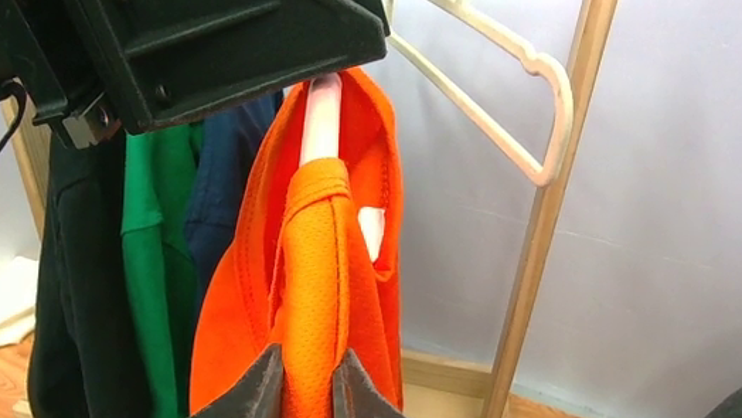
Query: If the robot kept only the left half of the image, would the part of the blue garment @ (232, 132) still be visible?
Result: Yes
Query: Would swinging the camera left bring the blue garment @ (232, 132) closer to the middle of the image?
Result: Yes
